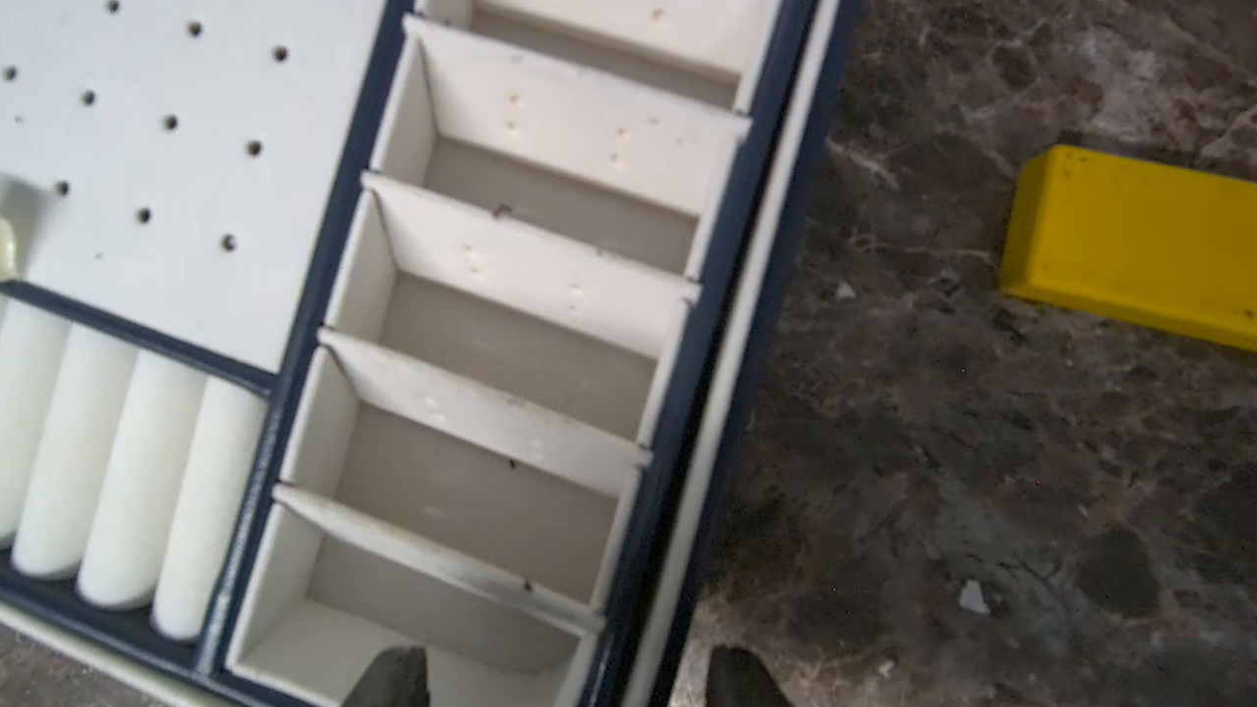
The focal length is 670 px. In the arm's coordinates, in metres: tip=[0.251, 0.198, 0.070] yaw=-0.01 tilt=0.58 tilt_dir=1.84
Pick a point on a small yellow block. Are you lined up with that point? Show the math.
Small yellow block: pixel (1236, 263)
Spot straight below the gripper: (563, 671)
Error right in the image ≈ 0.125 m
Error up in the image ≈ 0.061 m
Image right, in the arm's axes = (cos(yaw), sin(yaw)) = (cos(-0.01), sin(-0.01)) = (1.000, -0.010)
Image up, in the arm's axes = (-sin(yaw), cos(yaw)) = (0.010, 1.000)
Move = error right * image right + error up * image up = 0.125 * (1.000, -0.010) + 0.061 * (0.010, 1.000) = (0.126, 0.060) m
New position = tip + move = (0.251, 0.198) + (0.126, 0.060) = (0.377, 0.258) m
Length of the move = sqrt(0.126^2 + 0.060^2) = 0.140 m
Lined up (within 0.02 m)? 0.140 >= 0.02, so no
